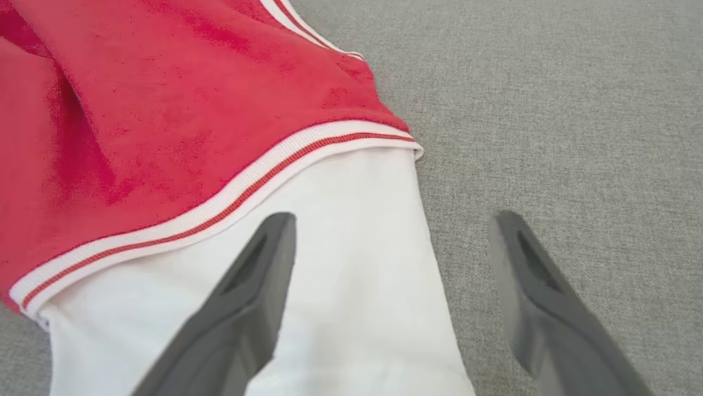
Input: Which object, the surface at x=234, y=317 or the white sleeve @ x=329, y=315, has more distance to the camera?
Output: the white sleeve @ x=329, y=315
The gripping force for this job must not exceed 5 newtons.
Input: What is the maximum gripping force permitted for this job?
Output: The maximum gripping force permitted is 5 newtons.
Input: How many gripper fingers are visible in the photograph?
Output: Two gripper fingers are visible.
Input: How long would a straight line from the surface at x=157, y=290 to the surface at x=59, y=372 be, in mm?
Output: 35 mm
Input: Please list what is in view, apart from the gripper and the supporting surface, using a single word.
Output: Clothing
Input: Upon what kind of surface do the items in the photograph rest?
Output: A grey, fabric-like surface
